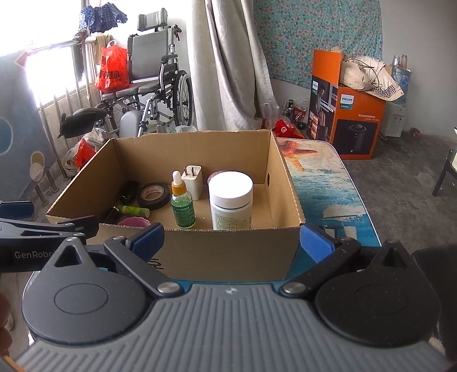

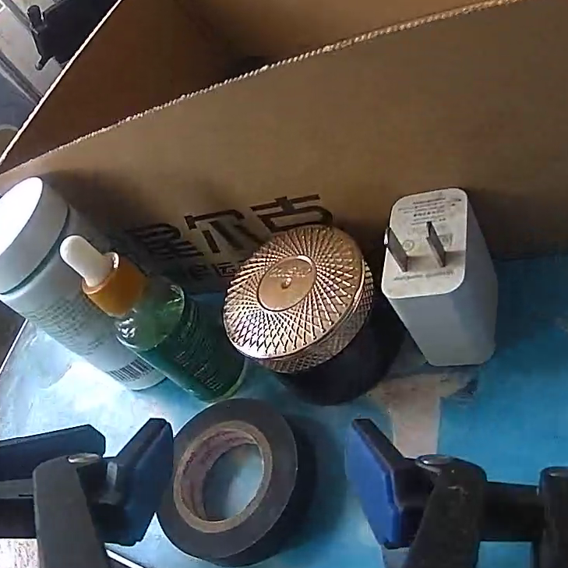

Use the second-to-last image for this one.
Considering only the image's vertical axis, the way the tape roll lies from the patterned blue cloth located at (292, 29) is down.
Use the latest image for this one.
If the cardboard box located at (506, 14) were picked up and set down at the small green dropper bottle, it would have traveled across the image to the left.
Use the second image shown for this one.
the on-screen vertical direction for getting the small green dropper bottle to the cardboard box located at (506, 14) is up
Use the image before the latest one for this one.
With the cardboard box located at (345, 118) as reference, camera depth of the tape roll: closer.
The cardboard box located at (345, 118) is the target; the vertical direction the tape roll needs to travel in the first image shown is up.
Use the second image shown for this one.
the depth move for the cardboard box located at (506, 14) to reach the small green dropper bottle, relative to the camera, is farther
